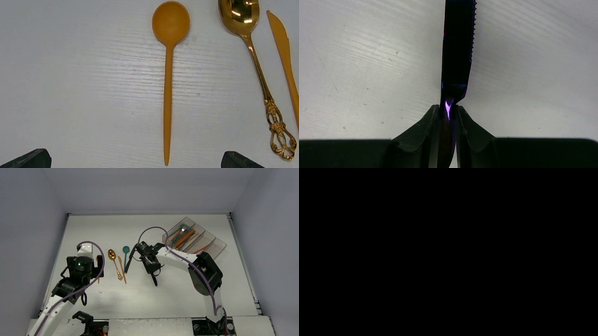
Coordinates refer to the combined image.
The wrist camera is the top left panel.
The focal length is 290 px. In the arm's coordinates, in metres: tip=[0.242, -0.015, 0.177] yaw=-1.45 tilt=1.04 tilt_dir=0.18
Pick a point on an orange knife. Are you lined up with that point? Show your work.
Orange knife: pixel (291, 96)
Spot straight below the gripper: (157, 163)
Offset right in the image ≈ 0.140 m
Offset up in the image ≈ 0.069 m
Image right, in the arm's axes = (cos(yaw), sin(yaw)) = (cos(-1.45), sin(-1.45)) = (0.121, -0.993)
Image up, in the arm's axes = (-sin(yaw), cos(yaw)) = (0.993, 0.121)
Move = offset right * image right + offset up * image up = 0.140 * (0.121, -0.993) + 0.069 * (0.993, 0.121) = (0.085, -0.131) m
Goal = tip + move = (0.242, -0.015) + (0.085, -0.131) = (0.327, -0.146) m
Distance to move = sqrt(0.085^2 + (-0.131)^2) = 0.156 m
Lined up (within 0.02 m)? 0.156 >= 0.02, so no
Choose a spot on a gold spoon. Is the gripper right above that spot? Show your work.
Gold spoon: pixel (247, 36)
Spot straight below the gripper: (157, 163)
Offset right in the image ≈ 0.097 m
Offset up in the image ≈ 0.134 m
Image right, in the arm's axes = (cos(yaw), sin(yaw)) = (cos(-1.45), sin(-1.45)) = (0.121, -0.993)
Image up, in the arm's axes = (-sin(yaw), cos(yaw)) = (0.993, 0.121)
Move = offset right * image right + offset up * image up = 0.097 * (0.121, -0.993) + 0.134 * (0.993, 0.121) = (0.145, -0.080) m
Goal = tip + move = (0.242, -0.015) + (0.145, -0.080) = (0.387, -0.095) m
Distance to move = sqrt(0.145^2 + (-0.080)^2) = 0.166 m
Lined up (within 0.02 m)? 0.166 >= 0.02, so no
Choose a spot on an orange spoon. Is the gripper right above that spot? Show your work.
Orange spoon: pixel (168, 73)
Spot straight below the gripper: (157, 163)
Offset right in the image ≈ 0.013 m
Offset up in the image ≈ 0.097 m
Image right, in the arm's axes = (cos(yaw), sin(yaw)) = (cos(-1.45), sin(-1.45)) = (0.121, -0.993)
Image up, in the arm's axes = (-sin(yaw), cos(yaw)) = (0.993, 0.121)
Move = offset right * image right + offset up * image up = 0.013 * (0.121, -0.993) + 0.097 * (0.993, 0.121) = (0.098, -0.001) m
Goal = tip + move = (0.242, -0.015) + (0.098, -0.001) = (0.340, -0.016) m
Distance to move = sqrt(0.098^2 + (-0.001)^2) = 0.098 m
Lined up (within 0.02 m)? 0.098 >= 0.02, so no
